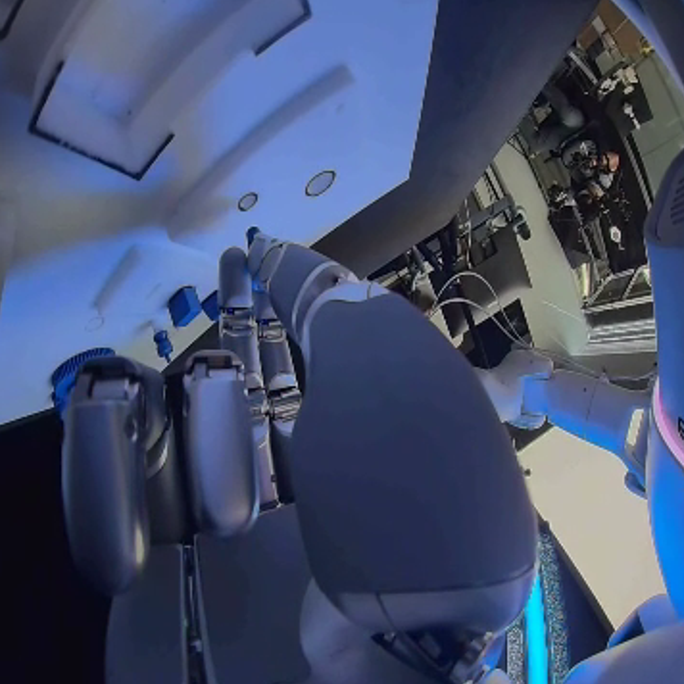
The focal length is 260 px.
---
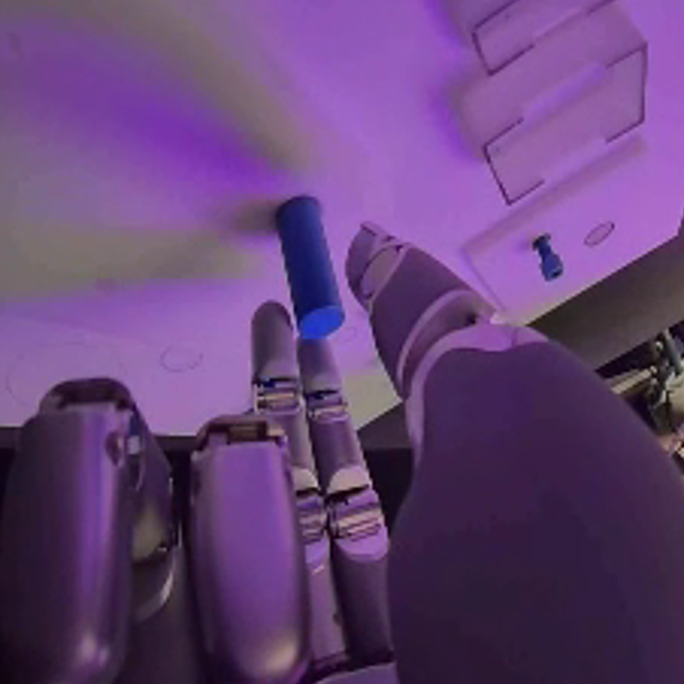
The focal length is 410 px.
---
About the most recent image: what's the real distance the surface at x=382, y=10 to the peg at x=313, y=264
6.6 cm.
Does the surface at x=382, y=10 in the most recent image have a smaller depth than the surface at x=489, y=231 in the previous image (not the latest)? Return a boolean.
True
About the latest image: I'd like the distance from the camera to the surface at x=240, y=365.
24.9 cm.
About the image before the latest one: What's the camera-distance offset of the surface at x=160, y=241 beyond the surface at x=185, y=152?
3.1 cm.
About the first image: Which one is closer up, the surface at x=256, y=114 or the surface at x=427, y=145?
The surface at x=256, y=114.
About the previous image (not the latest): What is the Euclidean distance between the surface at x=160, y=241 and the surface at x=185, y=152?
5.0 cm.
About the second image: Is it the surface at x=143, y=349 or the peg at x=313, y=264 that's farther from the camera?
The surface at x=143, y=349.
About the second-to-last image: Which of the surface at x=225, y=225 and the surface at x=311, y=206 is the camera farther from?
The surface at x=311, y=206.
